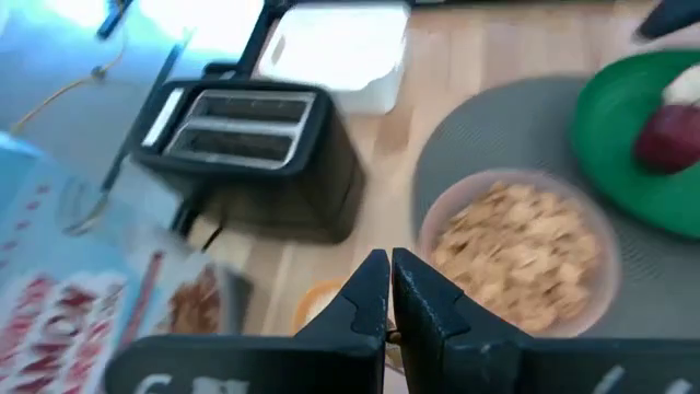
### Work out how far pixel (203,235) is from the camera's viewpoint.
47.7 cm.

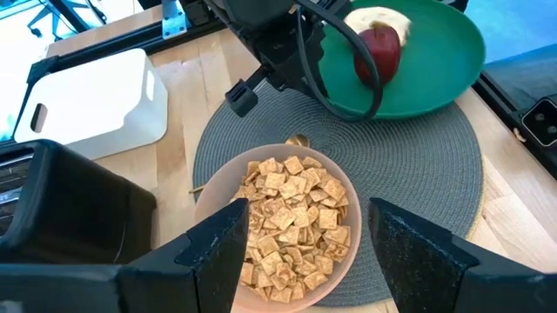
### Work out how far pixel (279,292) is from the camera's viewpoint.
27.5 cm.

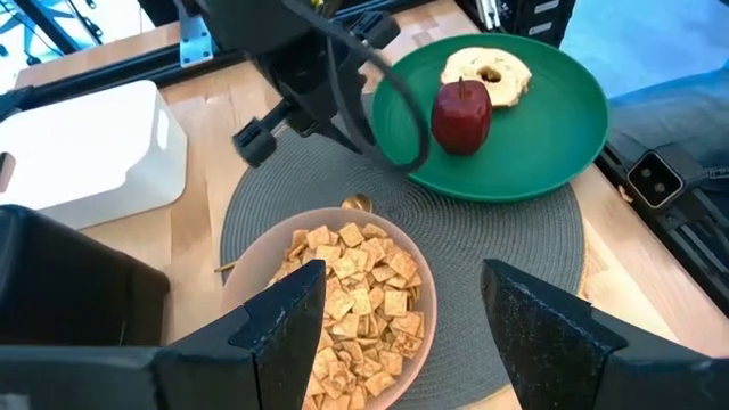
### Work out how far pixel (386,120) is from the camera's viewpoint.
44.7 cm.

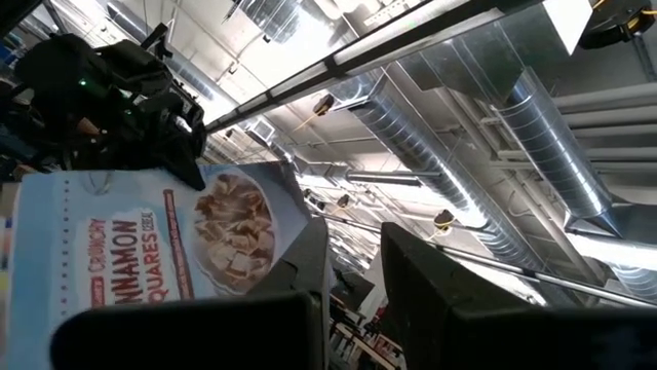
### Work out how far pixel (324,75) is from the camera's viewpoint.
274.1 cm.

